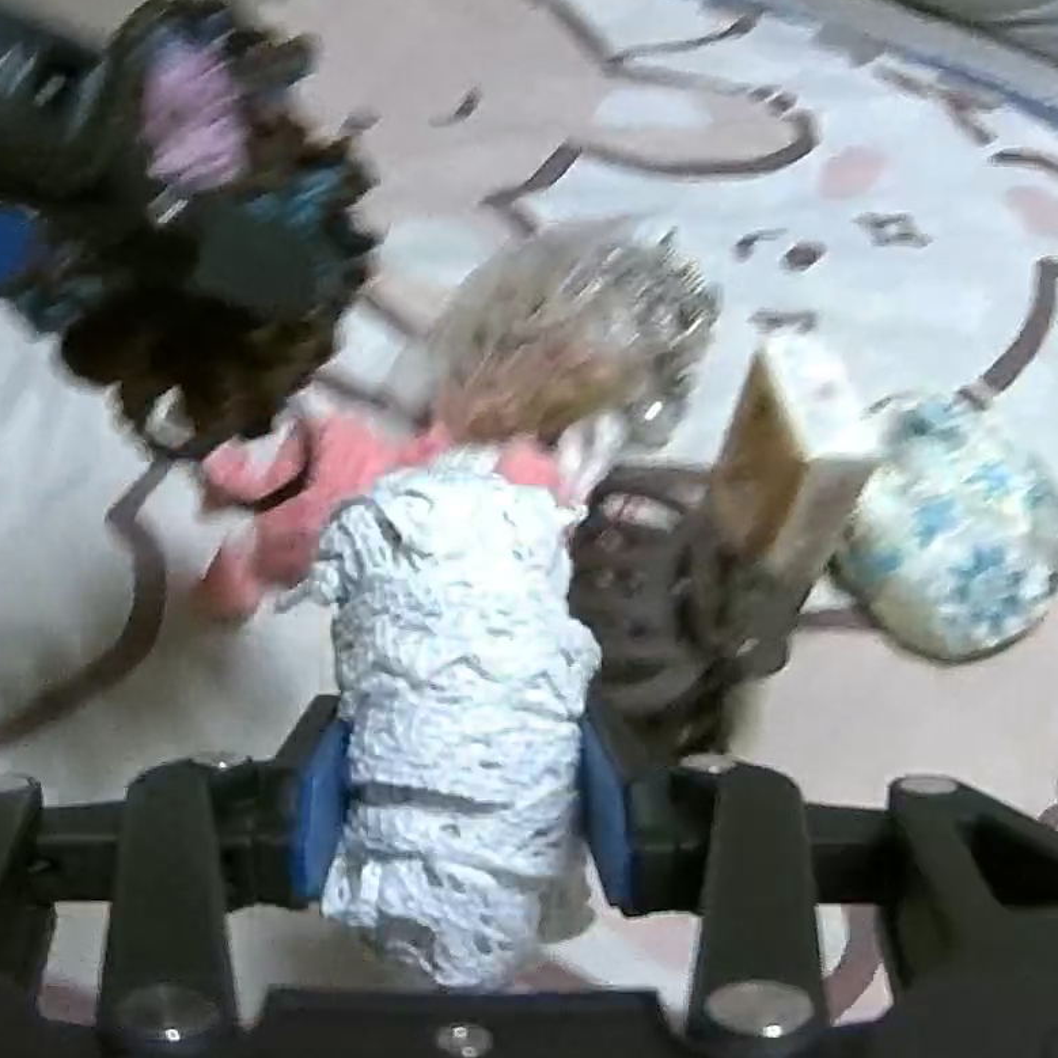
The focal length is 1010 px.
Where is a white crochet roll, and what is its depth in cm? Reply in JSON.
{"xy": [467, 664], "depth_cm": 12.6}
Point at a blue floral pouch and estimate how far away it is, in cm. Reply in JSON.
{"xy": [959, 535], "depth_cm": 30.6}
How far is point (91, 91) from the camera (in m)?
0.12
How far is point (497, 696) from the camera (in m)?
0.12
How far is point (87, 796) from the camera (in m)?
0.28
